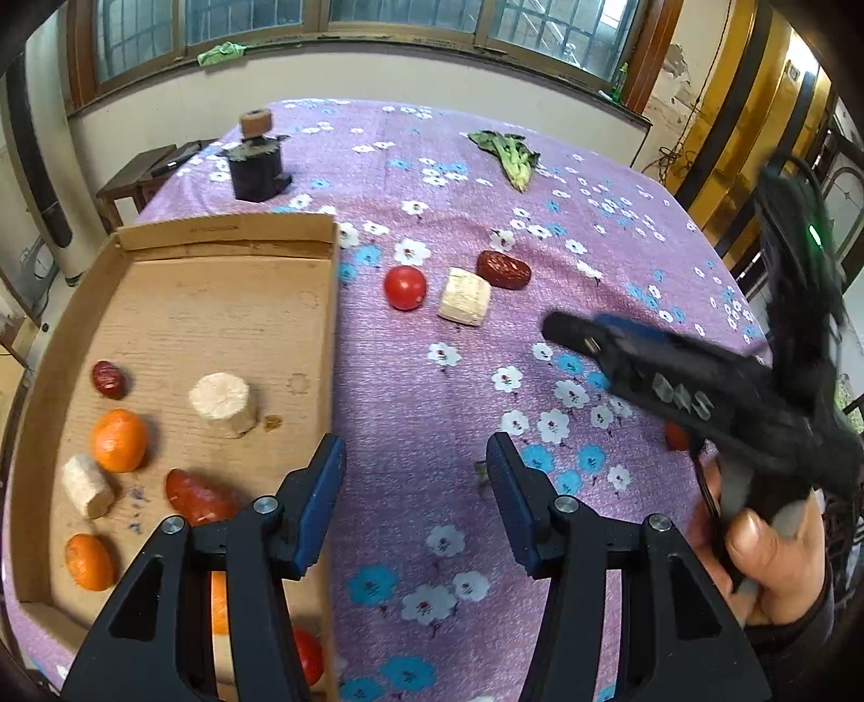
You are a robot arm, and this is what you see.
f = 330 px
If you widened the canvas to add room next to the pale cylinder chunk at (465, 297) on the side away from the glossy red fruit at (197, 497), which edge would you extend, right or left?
Right.

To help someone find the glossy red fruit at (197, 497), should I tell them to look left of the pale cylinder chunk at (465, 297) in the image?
Yes.

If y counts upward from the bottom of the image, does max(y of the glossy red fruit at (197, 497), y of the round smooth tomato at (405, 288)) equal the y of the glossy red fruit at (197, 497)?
No.

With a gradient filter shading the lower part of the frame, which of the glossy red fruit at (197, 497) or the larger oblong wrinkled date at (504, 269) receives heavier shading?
The glossy red fruit.

